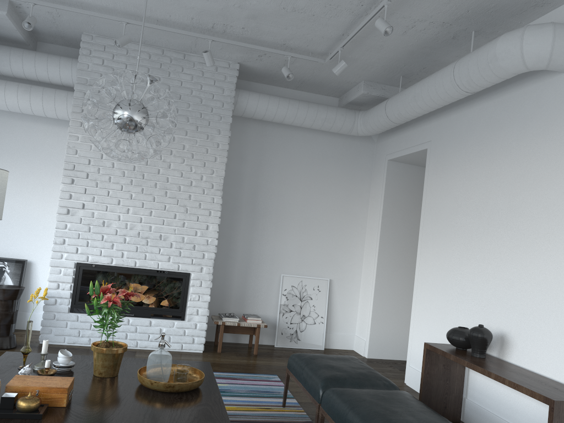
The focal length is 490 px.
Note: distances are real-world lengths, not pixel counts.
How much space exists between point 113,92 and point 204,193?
2675 millimetres

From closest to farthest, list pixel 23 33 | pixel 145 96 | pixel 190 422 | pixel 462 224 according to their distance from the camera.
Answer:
pixel 190 422, pixel 145 96, pixel 462 224, pixel 23 33

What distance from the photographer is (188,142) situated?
5.31 meters

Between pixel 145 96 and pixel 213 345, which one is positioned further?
pixel 213 345

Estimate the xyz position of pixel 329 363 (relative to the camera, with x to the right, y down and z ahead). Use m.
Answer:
(0.34, 1.08, 3.48)

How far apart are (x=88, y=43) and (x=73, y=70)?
330 millimetres

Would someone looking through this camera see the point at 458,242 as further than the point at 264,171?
No

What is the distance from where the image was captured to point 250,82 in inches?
240

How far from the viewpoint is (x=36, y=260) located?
546cm

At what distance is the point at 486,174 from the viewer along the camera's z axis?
4130 mm

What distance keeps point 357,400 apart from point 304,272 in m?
3.45

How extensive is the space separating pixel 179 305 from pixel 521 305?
333 centimetres

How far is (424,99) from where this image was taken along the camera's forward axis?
4.50 m

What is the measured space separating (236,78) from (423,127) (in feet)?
6.97

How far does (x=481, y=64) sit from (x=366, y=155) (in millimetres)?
2819

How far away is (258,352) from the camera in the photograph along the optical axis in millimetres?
5581

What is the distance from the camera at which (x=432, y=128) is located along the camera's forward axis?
510cm

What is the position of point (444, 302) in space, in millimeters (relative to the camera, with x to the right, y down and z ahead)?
(1496, 833, 4490)

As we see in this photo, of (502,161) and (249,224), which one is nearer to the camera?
(502,161)

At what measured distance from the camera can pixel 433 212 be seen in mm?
4877

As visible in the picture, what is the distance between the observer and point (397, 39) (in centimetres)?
440

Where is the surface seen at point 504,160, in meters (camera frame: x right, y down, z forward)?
(1.79, -0.41, 3.93)

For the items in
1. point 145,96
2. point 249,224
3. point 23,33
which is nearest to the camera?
point 145,96
